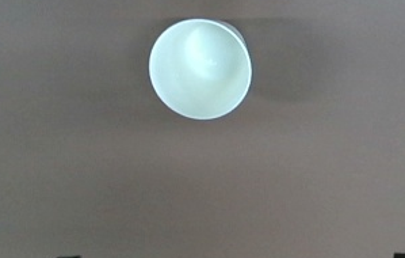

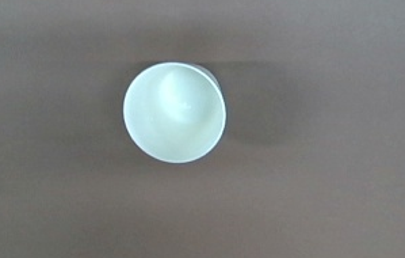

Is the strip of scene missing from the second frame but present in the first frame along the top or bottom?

Bottom.

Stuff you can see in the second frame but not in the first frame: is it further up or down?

Up.

